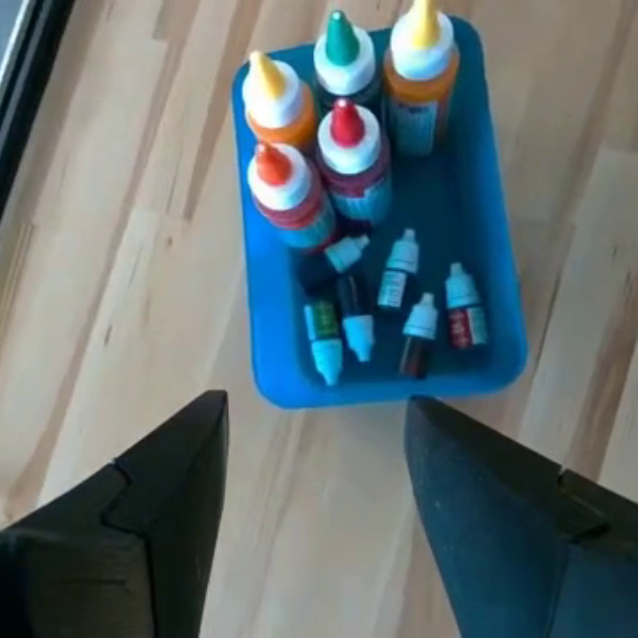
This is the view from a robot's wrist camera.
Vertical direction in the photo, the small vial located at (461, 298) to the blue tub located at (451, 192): up.
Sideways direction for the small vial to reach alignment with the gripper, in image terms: left.
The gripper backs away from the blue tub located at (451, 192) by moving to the left.
